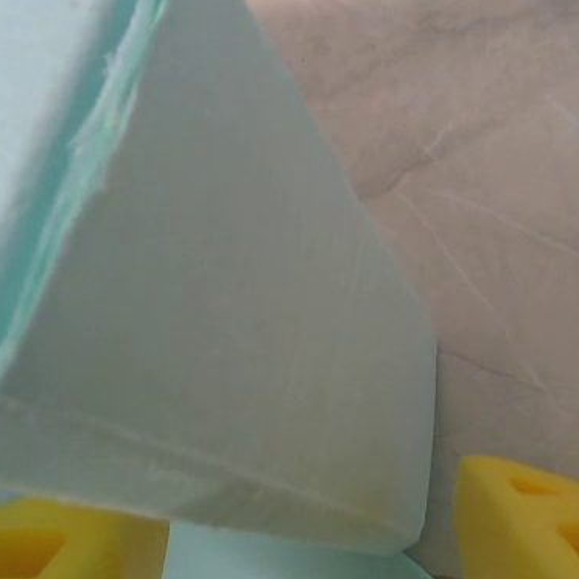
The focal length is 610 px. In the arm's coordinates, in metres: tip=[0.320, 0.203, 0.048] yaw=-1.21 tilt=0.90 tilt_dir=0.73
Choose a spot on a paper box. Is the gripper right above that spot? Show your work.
Paper box: at (108, 284)
Where the gripper would land: (309, 489)
Gap right in the picture ≈ 0.010 m, after correcting for the viewing angle (in raw pixels, the point is left of the landing spot)
Gap up in the picture ≈ 0.013 m
Picture right, in the arm's axes = (cos(yaw), sin(yaw)) = (cos(-1.21), sin(-1.21)) = (0.353, -0.936)
Picture up, in the arm's axes = (-sin(yaw), cos(yaw)) = (0.936, 0.353)
Move = gap right · picture right + gap up · picture up = 0.010 · (0.353, -0.936) + 0.013 · (0.936, 0.353) = (0.016, -0.005) m
Goal = tip + move = (0.320, 0.203) + (0.016, -0.005) = (0.336, 0.198) m
Distance to move = √(0.016² + (-0.005)²) = 0.017 m
Lined up (within 0.02 m)? 0.017 < 0.02, so yes
